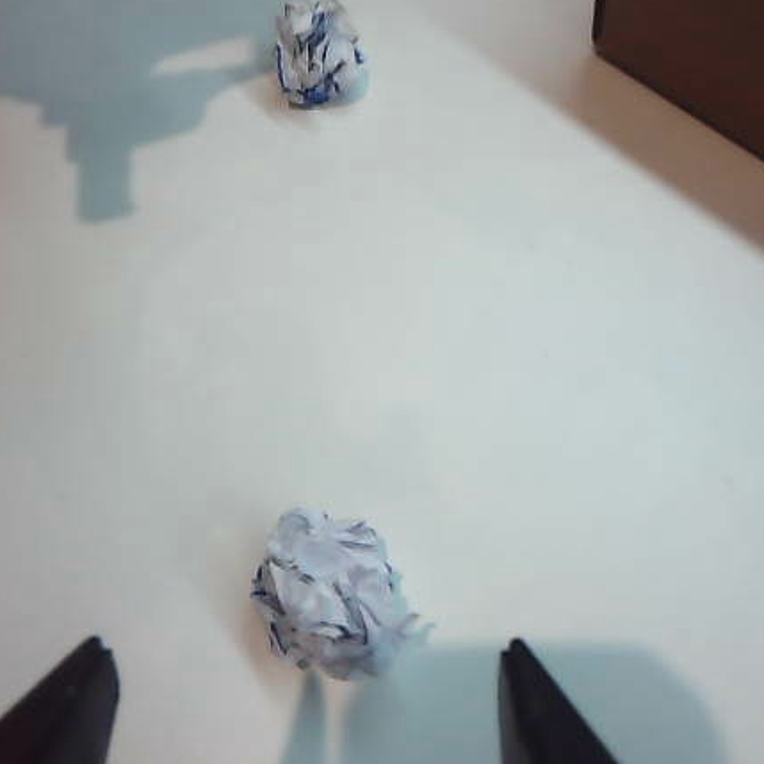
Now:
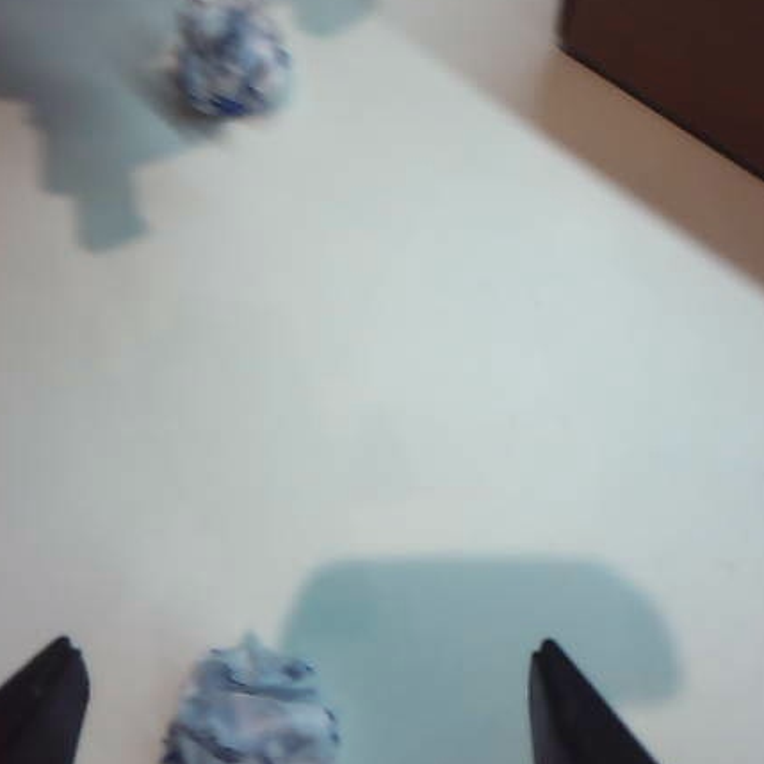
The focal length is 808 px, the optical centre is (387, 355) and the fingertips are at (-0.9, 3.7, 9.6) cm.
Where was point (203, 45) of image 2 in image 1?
[294, 43]
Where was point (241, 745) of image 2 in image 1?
[315, 574]
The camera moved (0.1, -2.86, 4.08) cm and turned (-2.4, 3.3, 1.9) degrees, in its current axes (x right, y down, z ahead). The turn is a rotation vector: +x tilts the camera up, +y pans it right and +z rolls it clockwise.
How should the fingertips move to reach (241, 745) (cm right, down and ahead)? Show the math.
In image 1: (315, 574)
Lens distortion: small
With the camera's turn undone = (315, 574) rotated by (2.4, -3.3, -1.9) degrees = (276, 542)
Disparity in y = 542 − 745 = -203 px
Pixels from centre = 542 − 355 = 187 px
Depth = (focal length × move down − pixels from centre × move ahead) / disparity = (808 × (-2.86) − 187 × 4.08) / (-203) = (-2310.88 − 762.96) / (-203) = -3073.84 / (-203) = 15.1 cm
Right of the camera = (x − centre x) × depth / focal length = (241 − 387) × 15.1 / 808 = -2.7 cm
Down from the camera = (y − centre y) × depth / focal length = (745 − 355) × 15.1 / 808 = 7.3 cm
From the fingertips = (right, down, depth) − fingertips = (-2.7, 7.3, 15.1) − (-0.9, 3.7, 9.6) = (-1.8, 3.6, 5.5) cm
Would closing now pinch that exact spot? no
